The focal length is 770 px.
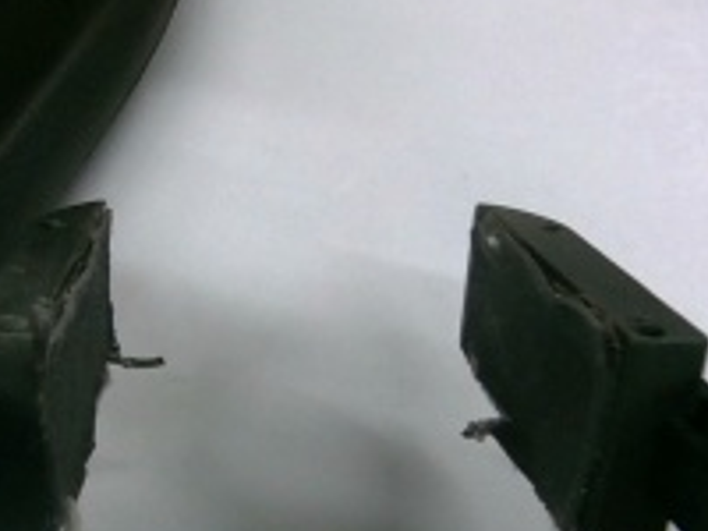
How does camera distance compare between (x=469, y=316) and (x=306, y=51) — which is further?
(x=306, y=51)

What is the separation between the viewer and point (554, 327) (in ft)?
0.275

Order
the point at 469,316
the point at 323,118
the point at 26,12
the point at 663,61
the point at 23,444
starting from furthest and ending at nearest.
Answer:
the point at 663,61 > the point at 323,118 > the point at 26,12 > the point at 469,316 > the point at 23,444

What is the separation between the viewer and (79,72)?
0.133 meters

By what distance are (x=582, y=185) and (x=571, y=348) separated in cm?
8.6

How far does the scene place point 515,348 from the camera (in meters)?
0.092

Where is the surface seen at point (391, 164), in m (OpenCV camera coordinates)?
(0.007, -0.020, 0.155)

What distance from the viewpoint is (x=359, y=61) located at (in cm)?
17.1

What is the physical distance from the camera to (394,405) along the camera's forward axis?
128 mm

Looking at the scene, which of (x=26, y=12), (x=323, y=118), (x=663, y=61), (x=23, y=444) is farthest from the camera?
(x=663, y=61)

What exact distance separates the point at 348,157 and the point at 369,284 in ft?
0.098

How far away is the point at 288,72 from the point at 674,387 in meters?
0.113

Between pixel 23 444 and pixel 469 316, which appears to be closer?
pixel 23 444

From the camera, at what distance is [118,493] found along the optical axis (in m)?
0.112

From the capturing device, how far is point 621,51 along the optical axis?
0.185 meters

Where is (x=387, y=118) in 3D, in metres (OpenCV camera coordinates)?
(0.007, -0.031, 0.162)

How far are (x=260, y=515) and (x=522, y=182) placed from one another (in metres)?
0.083

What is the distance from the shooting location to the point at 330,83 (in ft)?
0.543

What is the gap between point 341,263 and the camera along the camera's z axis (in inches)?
5.53

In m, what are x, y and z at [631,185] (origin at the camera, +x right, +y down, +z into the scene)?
(0.054, -0.016, 0.162)

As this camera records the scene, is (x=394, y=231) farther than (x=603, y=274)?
Yes

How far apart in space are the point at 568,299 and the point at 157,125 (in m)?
0.097

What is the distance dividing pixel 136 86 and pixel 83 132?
2.8 cm
